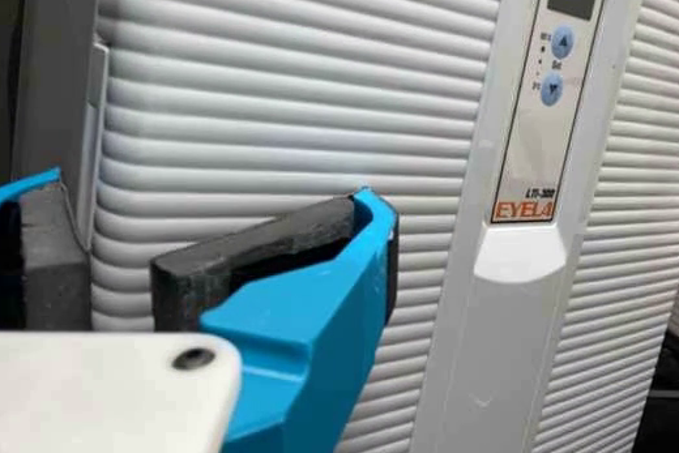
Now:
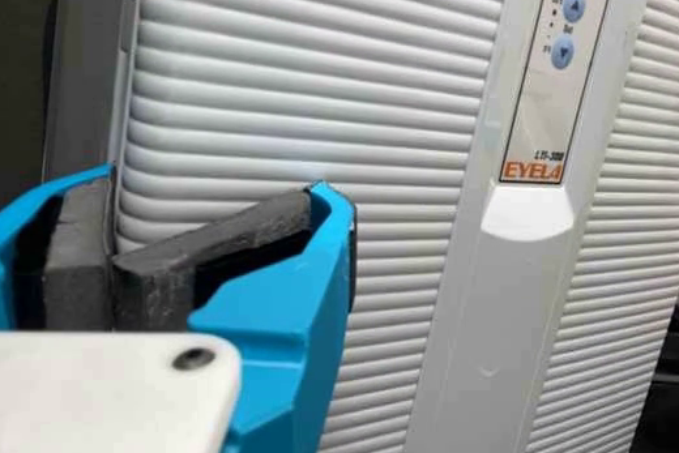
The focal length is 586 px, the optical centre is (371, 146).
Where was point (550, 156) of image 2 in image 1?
[541, 193]
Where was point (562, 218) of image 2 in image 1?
[553, 257]
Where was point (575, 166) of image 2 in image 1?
[566, 202]
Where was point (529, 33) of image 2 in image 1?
[518, 73]
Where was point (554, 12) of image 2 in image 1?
[542, 49]
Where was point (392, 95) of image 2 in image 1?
[380, 143]
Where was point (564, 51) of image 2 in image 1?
[553, 87]
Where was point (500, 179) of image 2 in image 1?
[492, 220]
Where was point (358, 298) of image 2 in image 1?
hidden
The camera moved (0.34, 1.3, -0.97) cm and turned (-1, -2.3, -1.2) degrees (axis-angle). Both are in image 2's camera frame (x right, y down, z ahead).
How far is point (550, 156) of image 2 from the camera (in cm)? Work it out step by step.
In image 1: (541, 193)
Lens distortion: small
Corrected for the turn = (541, 193) rotated by (1, 2.3, 1.2) degrees = (566, 187)
Disparity in y = 187 − 156 = 31 px
Pixels from centre = 187 − 146 = 41 px
Depth = (focal length × move down − pixels from centre × move ahead) ÷ disparity = (586 × 1.3 − 41 × (-0.97)) ÷ 31 = (761.8 − (-39.77)) ÷ 31 = 801.57 ÷ 31 = 25.9 cm
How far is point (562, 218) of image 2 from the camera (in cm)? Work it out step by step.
In image 1: (553, 257)
Lens distortion: small
Corrected for the turn = (553, 257) rotated by (1, 2.3, 1.2) degrees = (576, 252)
Disparity in y = 252 − 218 = 34 px
Pixels from centre = 252 − 146 = 106 px
Depth = (focal length × move down − pixels from centre × move ahead) ÷ disparity = (586 × 1.3 − 106 × (-0.97)) ÷ 34 = (761.8 − (-102.82)) ÷ 34 = 864.62 ÷ 34 = 25.4 cm
